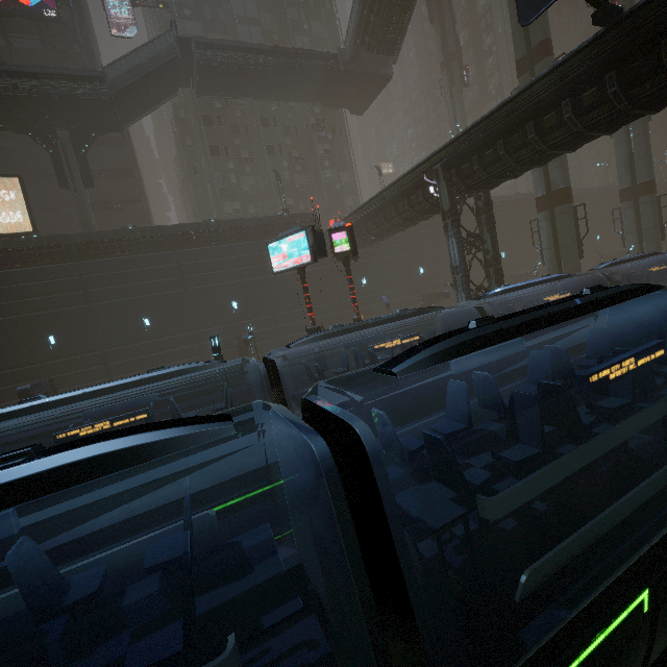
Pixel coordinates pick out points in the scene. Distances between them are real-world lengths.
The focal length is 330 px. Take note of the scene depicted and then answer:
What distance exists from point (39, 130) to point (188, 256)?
13687 mm

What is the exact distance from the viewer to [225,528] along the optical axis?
868 centimetres

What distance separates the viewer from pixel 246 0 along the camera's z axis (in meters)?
35.8

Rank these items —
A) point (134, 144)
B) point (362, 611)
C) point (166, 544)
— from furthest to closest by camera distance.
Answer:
point (134, 144)
point (166, 544)
point (362, 611)

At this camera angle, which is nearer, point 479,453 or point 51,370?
point 479,453

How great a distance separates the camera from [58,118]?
24.5m

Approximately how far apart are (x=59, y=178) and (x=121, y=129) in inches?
234

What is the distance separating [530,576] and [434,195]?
18267 mm

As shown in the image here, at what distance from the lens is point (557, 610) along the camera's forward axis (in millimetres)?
3678

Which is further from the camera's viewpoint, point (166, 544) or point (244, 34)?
point (244, 34)

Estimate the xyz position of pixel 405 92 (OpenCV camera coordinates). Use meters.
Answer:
(15.41, -51.32, 70.94)

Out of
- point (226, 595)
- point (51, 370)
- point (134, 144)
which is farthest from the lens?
point (134, 144)

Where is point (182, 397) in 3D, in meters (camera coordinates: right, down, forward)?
(-11.09, 4.72, 24.56)

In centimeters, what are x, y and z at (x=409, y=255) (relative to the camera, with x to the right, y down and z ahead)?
(732, -752, 3231)

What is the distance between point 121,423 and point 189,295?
1826 centimetres

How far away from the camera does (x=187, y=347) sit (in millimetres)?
24469

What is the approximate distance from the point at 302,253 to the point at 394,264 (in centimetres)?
1881

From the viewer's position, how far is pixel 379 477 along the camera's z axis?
305 cm

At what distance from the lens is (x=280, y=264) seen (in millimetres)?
15445

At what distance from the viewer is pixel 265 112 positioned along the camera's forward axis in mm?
36531

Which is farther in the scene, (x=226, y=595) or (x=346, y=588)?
(x=226, y=595)

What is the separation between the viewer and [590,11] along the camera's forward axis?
199 feet

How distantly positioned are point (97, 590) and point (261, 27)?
161 ft
